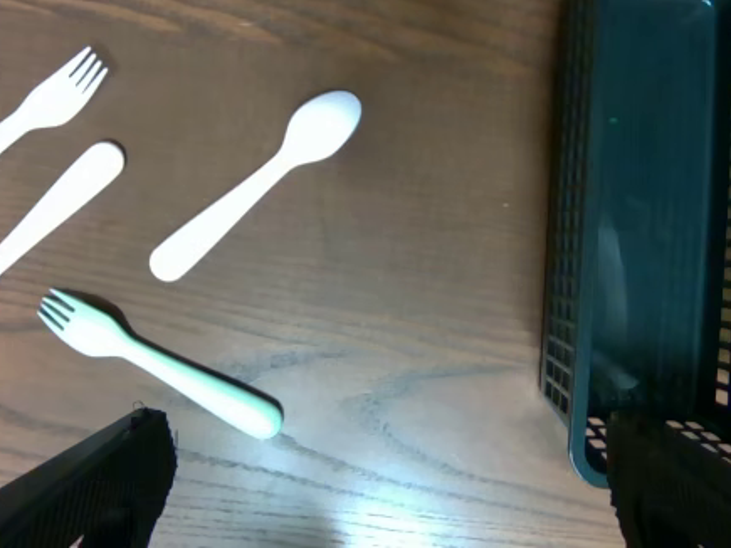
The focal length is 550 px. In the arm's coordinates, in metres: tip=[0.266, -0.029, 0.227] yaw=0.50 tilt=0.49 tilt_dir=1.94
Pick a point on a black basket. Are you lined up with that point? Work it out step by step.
Black basket: pixel (704, 61)
Where the gripper would land: (351, 313)
Gap right in the image ≈ 0.222 m
Gap up in the image ≈ 0.160 m
Image right, in the arm's axes = (cos(yaw), sin(yaw)) = (cos(0.50), sin(0.50)) = (0.878, 0.479)
Image up, in the arm's axes = (-sin(yaw), cos(yaw)) = (-0.479, 0.878)
Move = gap right × image right + gap up × image up = 0.222 × (0.878, 0.479) + 0.160 × (-0.479, 0.878) = (0.118, 0.247) m
Goal = tip + move = (0.266, -0.029) + (0.118, 0.247) = (0.384, 0.218) m
Length of the move = √(0.118² + 0.247²) = 0.274 m
Lined up (within 0.02 m)? 0.274 ≥ 0.02, so no
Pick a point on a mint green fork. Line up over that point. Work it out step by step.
Mint green fork: pixel (88, 330)
Where the gripper would land: (351, 313)
Gap right in the image ≈ -0.154 m
Gap up in the image ≈ -0.011 m
Image right, in the arm's axes = (cos(yaw), sin(yaw)) = (cos(0.50), sin(0.50)) = (0.878, 0.479)
Image up, in the arm's axes = (-sin(yaw), cos(yaw)) = (-0.479, 0.878)
Move = gap right × image right + gap up × image up = -0.154 × (0.878, 0.479) + (-0.011) × (-0.479, 0.878) = (-0.130, -0.083) m
Goal = tip + move = (0.266, -0.029) + (-0.130, -0.083) = (0.136, -0.112) m
Length of the move = √((-0.130)² + (-0.083)²) = 0.154 m
Lined up to begin with (within 0.02 m)? 0.154 ≥ 0.02, so no
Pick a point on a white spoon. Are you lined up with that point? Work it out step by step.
White spoon: pixel (323, 121)
Where the gripper would land: (351, 313)
Gap right in the image ≈ -0.018 m
Gap up in the image ≈ 0.115 m
Image right, in the arm's axes = (cos(yaw), sin(yaw)) = (cos(0.50), sin(0.50)) = (0.878, 0.479)
Image up, in the arm's axes = (-sin(yaw), cos(yaw)) = (-0.479, 0.878)
Move = gap right × image right + gap up × image up = -0.018 × (0.878, 0.479) + 0.115 × (-0.479, 0.878) = (-0.071, 0.092) m
Goal = tip + move = (0.266, -0.029) + (-0.071, 0.092) = (0.195, 0.063) m
Length of the move = √((-0.071)² + 0.092²) = 0.116 m
Lined up (within 0.02 m)? 0.116 ≥ 0.02, so no
